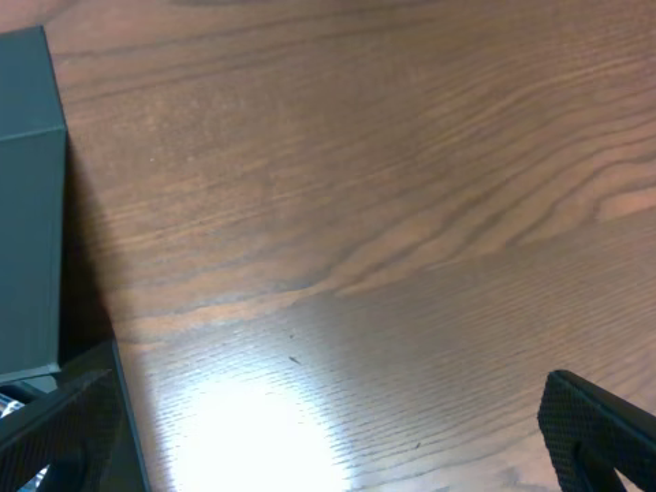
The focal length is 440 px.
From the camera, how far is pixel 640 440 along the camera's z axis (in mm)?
69

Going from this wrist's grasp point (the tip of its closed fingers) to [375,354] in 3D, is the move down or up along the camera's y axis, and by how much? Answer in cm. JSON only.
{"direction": "down", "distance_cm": 5.4}

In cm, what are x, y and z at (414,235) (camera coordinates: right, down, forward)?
(7.0, -0.8, 35.7)

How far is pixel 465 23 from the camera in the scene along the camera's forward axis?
0.35 m

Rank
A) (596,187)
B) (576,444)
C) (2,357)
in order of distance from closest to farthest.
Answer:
1. (576,444)
2. (2,357)
3. (596,187)

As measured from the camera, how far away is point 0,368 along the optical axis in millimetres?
268

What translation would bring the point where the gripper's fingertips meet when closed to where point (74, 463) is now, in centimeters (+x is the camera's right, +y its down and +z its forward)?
(-4.7, 0.7, -1.2)

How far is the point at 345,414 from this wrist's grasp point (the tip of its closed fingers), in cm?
28.7

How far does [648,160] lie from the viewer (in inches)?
14.31

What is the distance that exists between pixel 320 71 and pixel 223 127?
8.8 cm

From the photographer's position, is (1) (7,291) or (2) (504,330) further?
(2) (504,330)

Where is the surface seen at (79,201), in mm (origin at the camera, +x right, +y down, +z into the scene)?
(-193, -35, 342)

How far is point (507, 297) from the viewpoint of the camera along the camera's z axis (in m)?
0.36

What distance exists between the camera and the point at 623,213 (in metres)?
0.36

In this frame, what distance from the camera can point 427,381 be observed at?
1.195 ft

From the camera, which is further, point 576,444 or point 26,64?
point 26,64

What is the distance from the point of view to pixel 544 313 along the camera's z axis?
14.42 inches

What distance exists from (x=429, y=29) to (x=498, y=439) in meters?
0.34

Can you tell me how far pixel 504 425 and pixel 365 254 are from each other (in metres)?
0.19

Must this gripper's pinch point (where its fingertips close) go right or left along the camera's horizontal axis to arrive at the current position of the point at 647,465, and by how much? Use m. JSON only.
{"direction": "right", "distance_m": 0.048}

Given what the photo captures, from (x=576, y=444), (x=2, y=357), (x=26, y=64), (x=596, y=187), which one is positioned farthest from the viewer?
(x=596, y=187)

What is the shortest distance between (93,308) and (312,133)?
22.0 centimetres

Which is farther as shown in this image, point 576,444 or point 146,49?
point 146,49

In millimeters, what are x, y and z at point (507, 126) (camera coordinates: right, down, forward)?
(145, -96, 356)

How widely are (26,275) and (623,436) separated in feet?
1.09

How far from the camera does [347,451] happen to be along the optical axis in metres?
0.36

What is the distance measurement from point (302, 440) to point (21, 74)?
0.36m
